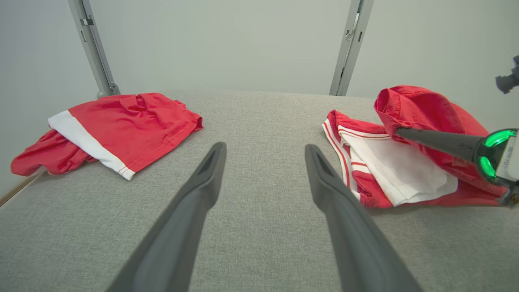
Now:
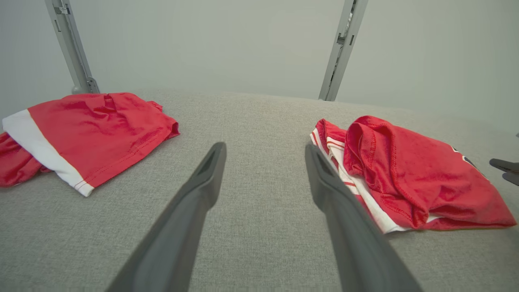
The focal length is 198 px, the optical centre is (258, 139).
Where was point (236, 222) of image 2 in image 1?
[258, 199]
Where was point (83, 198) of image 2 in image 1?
[126, 181]
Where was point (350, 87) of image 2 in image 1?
[361, 83]
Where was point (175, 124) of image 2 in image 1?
[199, 118]
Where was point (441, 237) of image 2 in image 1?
[448, 212]
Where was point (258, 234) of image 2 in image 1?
[279, 209]
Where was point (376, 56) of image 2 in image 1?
[385, 51]
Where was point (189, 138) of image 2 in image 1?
[212, 131]
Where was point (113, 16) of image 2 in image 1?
[132, 25]
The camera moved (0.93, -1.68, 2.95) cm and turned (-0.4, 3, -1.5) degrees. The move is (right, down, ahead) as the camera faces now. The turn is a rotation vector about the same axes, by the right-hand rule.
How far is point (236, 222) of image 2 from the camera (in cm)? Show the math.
Same point in image 1: (258, 199)
Lens distortion: small
With the camera's turn undone = (258, 199) rotated by (0.4, -3, 1.5) degrees = (246, 197)
Parallax in y = 197 - 222 = -25 px
Pixels from centre = 197 - 139 = 58 px
Depth = (focal length * move down - pixels from centre * move ahead) / parallax = (198 * (-1.68) - 58 * 2.95) / (-25) = (-332.64 - 171.1) / (-25) = -503.74 / (-25) = 20.1 cm
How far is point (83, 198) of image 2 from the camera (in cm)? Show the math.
Same point in image 1: (126, 181)
Lens distortion: too large to triangulate
Estimated depth: about 20.8 cm
